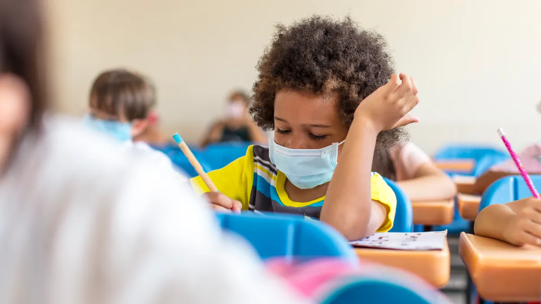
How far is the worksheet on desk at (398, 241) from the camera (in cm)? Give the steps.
Edges: (349, 243), (445, 239)
Real span ≈ 16.6 cm
Apparent span = √((445 − 349)² + (243 − 239)²) = 96 px
Focal length ≈ 560 px
Depth = focal length × real span ÷ apparent span = 560 × 16.6 ÷ 96 = 96.8 cm
